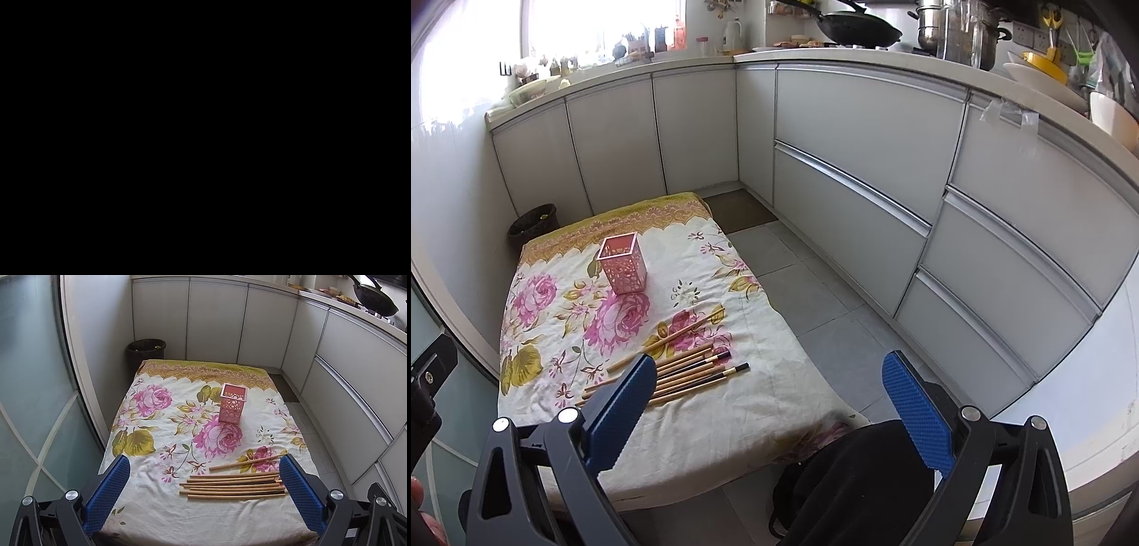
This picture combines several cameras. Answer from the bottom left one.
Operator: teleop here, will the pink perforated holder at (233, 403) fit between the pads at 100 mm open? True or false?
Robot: True
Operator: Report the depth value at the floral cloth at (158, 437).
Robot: 52.0 cm
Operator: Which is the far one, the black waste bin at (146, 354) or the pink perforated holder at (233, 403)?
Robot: The black waste bin
